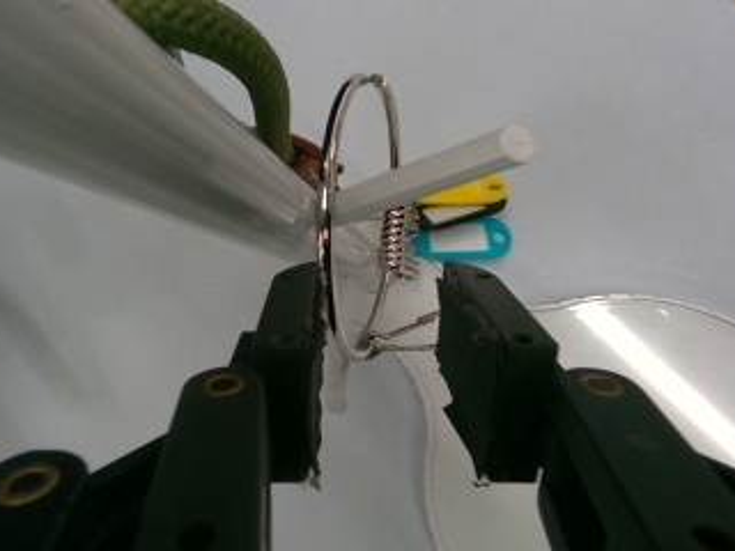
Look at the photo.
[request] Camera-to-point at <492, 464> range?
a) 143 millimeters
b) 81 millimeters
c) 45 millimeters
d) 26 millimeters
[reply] b
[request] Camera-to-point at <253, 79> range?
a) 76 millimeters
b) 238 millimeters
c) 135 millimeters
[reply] a
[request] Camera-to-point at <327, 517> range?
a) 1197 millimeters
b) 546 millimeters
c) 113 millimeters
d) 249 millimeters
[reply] d
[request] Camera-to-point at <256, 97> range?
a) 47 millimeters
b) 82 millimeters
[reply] b
